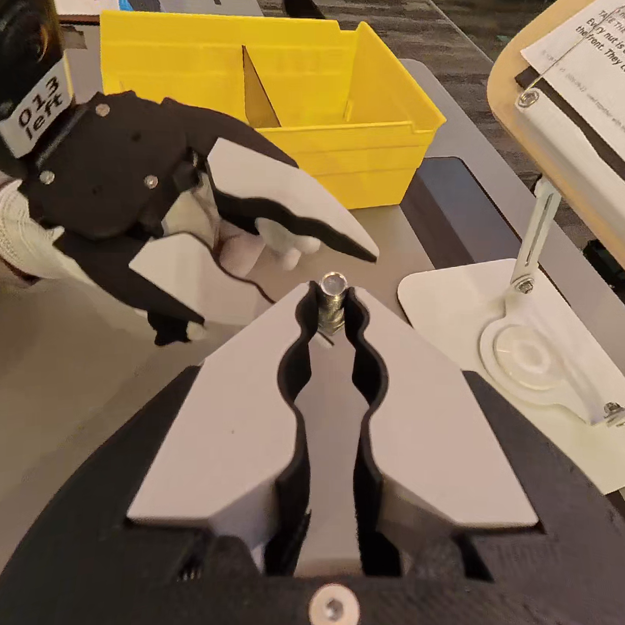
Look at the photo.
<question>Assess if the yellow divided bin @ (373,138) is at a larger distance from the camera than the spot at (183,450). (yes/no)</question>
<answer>Yes.</answer>
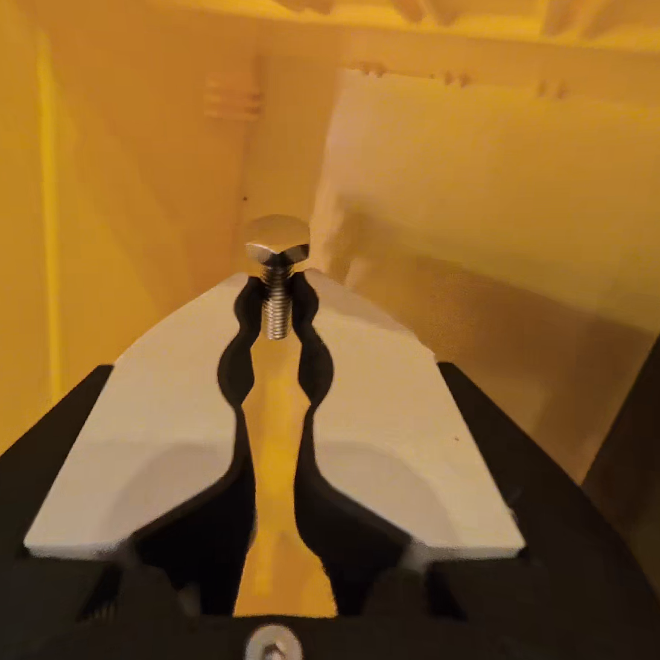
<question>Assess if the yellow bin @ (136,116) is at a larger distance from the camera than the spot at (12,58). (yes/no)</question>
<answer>Yes.</answer>
